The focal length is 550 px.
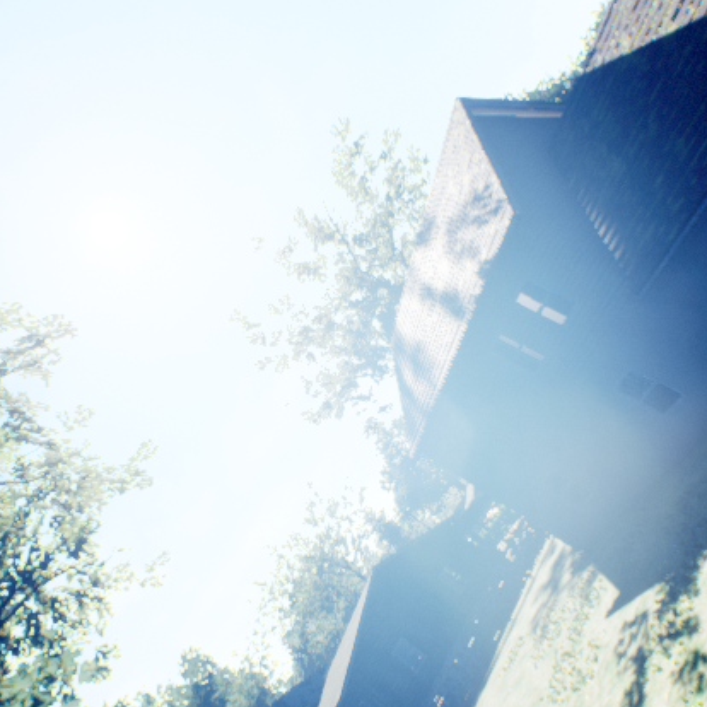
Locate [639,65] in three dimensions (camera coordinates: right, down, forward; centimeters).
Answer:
(696, -691, 1380)

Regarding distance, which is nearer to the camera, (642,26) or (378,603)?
(642,26)

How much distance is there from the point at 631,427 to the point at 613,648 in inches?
251

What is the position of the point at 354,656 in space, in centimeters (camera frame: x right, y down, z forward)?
(8, 1509, 2601)

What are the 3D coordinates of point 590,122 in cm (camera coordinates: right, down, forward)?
(662, -637, 1574)

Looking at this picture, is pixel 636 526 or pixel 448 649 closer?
pixel 636 526

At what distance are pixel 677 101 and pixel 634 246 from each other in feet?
10.2

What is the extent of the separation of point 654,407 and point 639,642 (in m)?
6.82

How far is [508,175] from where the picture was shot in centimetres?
1653

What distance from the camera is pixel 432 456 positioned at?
21.3 metres

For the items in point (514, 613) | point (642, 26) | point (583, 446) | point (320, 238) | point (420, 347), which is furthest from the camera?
point (320, 238)

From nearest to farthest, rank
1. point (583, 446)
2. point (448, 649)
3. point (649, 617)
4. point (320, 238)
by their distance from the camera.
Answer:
point (649, 617) < point (583, 446) < point (448, 649) < point (320, 238)

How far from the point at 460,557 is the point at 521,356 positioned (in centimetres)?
1865

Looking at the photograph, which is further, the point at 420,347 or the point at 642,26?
the point at 420,347

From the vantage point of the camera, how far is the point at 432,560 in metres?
30.8

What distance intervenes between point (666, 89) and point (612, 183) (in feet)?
7.68

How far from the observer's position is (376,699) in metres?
25.7

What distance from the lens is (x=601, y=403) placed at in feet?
51.3

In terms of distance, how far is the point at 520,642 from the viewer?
63.6ft

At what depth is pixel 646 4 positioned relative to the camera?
13.7 metres

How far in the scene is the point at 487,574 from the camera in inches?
1206

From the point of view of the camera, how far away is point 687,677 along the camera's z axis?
807 cm

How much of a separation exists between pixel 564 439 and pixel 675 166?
835 cm
